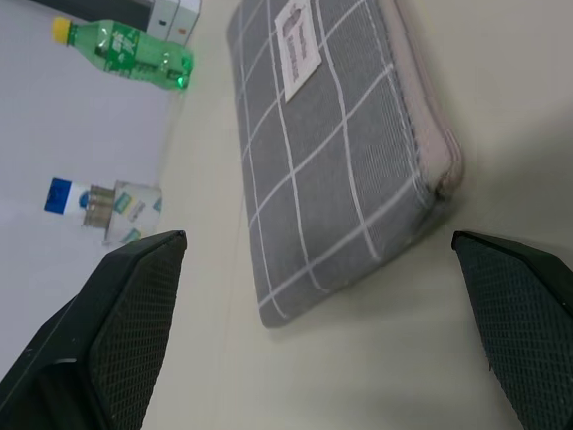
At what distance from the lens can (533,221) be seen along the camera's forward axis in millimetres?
83

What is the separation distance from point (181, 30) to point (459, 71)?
50.6cm

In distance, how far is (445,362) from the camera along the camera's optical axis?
0.317 feet

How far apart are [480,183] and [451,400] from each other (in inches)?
2.06

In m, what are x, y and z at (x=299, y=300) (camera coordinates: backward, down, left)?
(-0.154, 0.033, -0.005)

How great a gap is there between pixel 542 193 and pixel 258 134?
0.442 ft

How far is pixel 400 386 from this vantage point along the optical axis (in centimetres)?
10.8

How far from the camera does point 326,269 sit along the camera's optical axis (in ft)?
0.45

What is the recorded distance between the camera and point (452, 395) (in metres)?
0.09

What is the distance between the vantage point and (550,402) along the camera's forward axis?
0.220ft

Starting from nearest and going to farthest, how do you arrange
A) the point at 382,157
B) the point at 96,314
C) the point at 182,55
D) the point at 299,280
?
1. the point at 96,314
2. the point at 382,157
3. the point at 299,280
4. the point at 182,55

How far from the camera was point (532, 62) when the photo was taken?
0.09 m

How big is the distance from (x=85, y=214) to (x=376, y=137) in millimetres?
457

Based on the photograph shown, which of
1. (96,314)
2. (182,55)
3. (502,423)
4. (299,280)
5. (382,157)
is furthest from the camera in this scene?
(182,55)

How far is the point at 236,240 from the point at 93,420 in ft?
0.61

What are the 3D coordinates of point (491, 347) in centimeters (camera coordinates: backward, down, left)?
(-8.4, 2.9, -4.4)

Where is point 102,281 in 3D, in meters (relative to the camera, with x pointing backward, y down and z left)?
(-0.068, 0.012, 0.032)

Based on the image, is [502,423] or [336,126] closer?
[502,423]

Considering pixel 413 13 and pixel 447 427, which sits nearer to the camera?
pixel 447 427

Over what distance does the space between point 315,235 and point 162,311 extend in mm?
67

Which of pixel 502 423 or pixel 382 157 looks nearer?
pixel 502 423

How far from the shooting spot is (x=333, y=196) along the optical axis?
131mm

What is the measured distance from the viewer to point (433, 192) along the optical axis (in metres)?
0.10
